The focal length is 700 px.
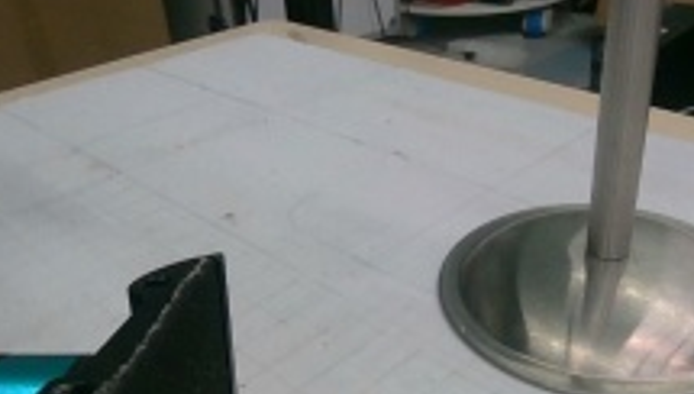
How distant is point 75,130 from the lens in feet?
1.75

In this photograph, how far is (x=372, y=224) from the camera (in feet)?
1.24

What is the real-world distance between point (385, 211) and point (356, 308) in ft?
0.29

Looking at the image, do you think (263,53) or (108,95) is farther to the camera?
(263,53)

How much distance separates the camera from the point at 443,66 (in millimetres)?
605

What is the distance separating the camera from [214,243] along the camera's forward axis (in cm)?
37.2

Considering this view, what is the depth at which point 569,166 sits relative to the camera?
42.1 centimetres

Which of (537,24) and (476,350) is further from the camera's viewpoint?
(537,24)

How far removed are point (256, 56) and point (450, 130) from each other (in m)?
0.25

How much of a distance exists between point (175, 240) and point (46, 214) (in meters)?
0.09

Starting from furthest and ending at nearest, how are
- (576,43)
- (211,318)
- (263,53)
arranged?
(576,43)
(263,53)
(211,318)

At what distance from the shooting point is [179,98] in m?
0.58

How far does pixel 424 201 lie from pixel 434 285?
3.22 inches

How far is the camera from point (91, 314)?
32.5 cm

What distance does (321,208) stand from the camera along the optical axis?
399 millimetres

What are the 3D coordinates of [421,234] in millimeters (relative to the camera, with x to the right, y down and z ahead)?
(39, 20, 364)

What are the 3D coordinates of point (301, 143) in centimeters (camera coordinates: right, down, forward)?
(-2.9, -3.5, 48.1)

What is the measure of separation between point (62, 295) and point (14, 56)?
172.4cm

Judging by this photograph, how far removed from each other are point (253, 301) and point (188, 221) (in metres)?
0.09

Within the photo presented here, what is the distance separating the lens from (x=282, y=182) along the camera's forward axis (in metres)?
0.43

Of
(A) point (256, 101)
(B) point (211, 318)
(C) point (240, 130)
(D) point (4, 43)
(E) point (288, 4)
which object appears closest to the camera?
(B) point (211, 318)

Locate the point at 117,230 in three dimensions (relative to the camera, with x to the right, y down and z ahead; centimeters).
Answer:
(-12.4, 1.9, 39.3)

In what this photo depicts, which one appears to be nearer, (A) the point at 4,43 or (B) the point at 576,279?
(B) the point at 576,279
